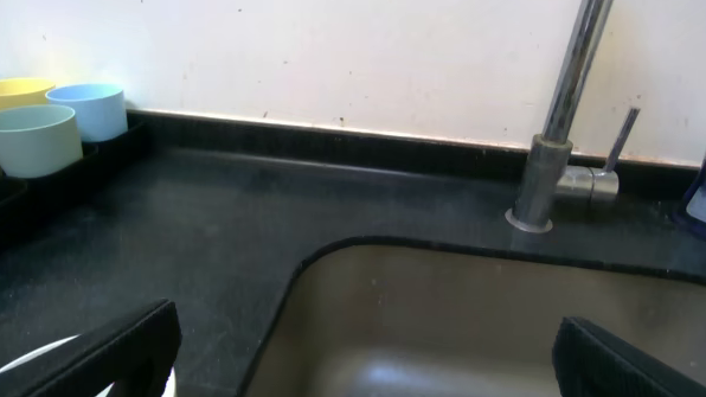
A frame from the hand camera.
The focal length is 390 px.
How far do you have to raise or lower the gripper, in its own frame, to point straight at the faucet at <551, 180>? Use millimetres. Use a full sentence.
The up/down offset of the faucet at <551, 180> from the tool axis, in gripper coordinates, is 94 mm down.

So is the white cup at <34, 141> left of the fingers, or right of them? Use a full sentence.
To bring the tool in line with the white cup at <34, 141>, nudge it left.

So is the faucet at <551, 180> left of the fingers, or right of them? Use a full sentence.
To bring the tool in line with the faucet at <551, 180>, nudge it right.

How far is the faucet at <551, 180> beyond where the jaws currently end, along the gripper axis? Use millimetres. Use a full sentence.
The forward offset of the faucet at <551, 180> from the gripper's fingertips along the gripper's axis is 275 mm.

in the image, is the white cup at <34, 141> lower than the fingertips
No.

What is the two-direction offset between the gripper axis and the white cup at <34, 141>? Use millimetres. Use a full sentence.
Aligning the claw with the white cup at <34, 141> in the tool frame takes 314 mm left and 52 mm down.

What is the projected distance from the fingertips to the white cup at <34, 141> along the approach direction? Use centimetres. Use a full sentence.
Ignoring sideways offset, the white cup at <34, 141> is ahead of the fingertips along the gripper's axis by 26.3 cm.

